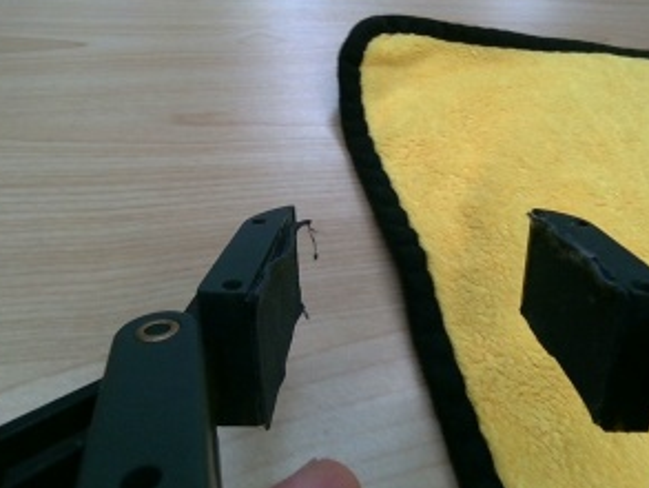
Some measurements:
point column 315, row 61 observed depth	22.0 cm.
the cloth at column 614, row 116 observed depth	21.2 cm.
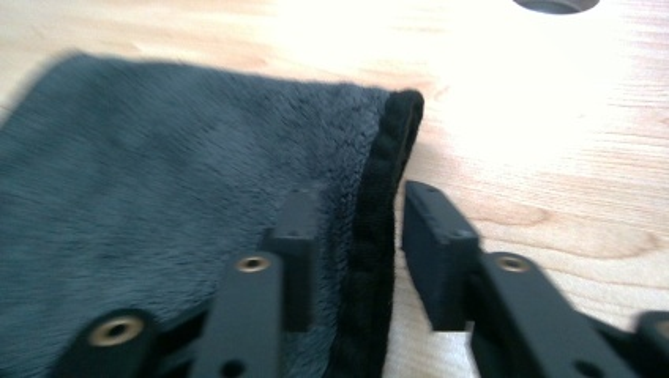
the dark cloth at column 158, row 172 observed depth	11.9 cm.
point column 652, row 126 observed depth	14.2 cm.
